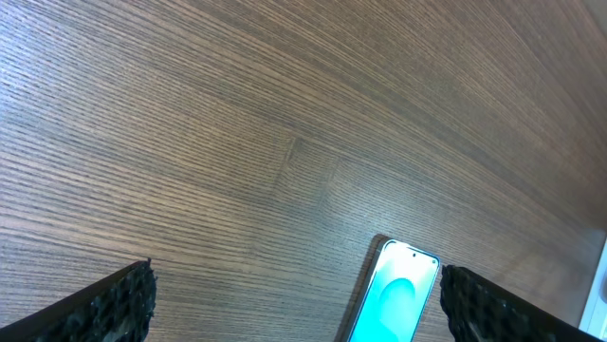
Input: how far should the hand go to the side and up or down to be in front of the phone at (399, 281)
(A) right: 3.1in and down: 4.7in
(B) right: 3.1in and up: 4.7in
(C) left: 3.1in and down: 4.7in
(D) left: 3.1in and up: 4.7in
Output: (A) right: 3.1in and down: 4.7in
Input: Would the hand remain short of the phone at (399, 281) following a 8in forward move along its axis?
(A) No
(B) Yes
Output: (A) No
